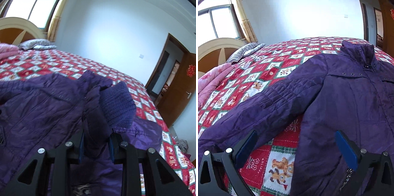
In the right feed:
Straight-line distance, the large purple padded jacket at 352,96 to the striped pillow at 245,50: 135.8 cm.
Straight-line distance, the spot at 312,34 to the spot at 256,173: 222.0 cm.
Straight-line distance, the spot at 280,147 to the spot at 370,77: 31.5 cm.
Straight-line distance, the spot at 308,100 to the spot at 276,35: 221.8 cm.
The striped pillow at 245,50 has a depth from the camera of 102.3 cm.
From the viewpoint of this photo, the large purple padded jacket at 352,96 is 16.9 cm away.
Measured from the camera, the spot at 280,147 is 15.1 cm away.
